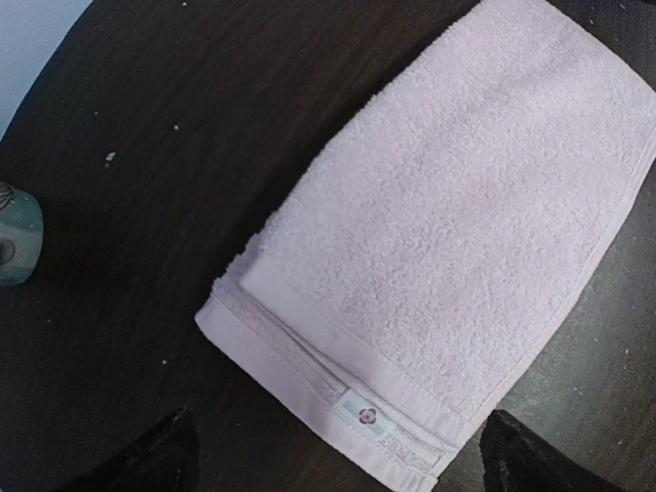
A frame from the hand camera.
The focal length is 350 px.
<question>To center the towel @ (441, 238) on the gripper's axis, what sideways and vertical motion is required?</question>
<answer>0.048 m right, 0.029 m up</answer>
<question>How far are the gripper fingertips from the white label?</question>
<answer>0.065 m</answer>
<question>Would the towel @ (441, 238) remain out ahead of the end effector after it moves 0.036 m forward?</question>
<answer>yes</answer>
